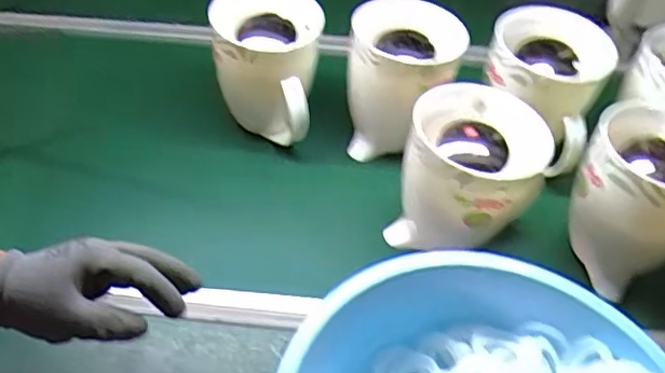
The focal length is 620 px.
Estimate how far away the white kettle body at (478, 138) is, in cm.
74.4
